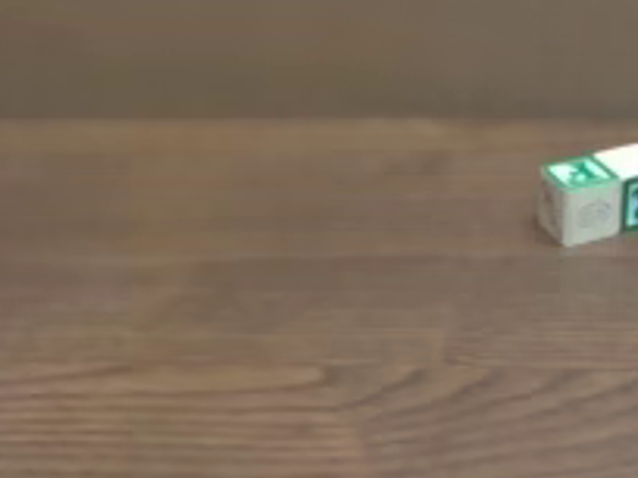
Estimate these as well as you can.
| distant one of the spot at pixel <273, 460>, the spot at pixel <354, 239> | spot at pixel <354, 239> |
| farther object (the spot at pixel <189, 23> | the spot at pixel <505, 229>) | spot at pixel <189, 23> |
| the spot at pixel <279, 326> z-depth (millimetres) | 436 |
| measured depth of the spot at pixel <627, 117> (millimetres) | 601 |
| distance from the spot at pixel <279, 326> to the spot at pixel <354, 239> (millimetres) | 77 |
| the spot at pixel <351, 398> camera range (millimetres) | 387 |
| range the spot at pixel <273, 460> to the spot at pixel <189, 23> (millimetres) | 363 |
